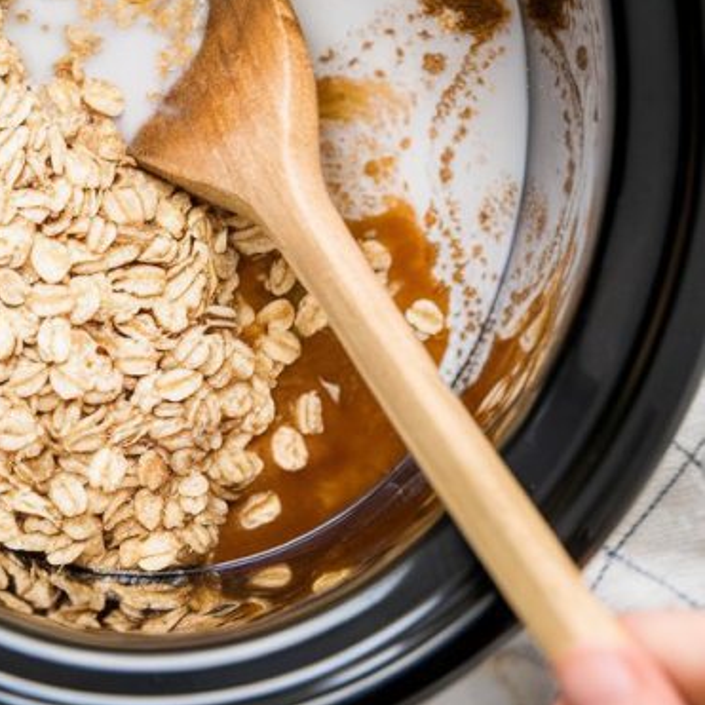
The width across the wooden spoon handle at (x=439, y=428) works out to 1.6cm.
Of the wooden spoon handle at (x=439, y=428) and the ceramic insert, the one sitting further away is the ceramic insert.
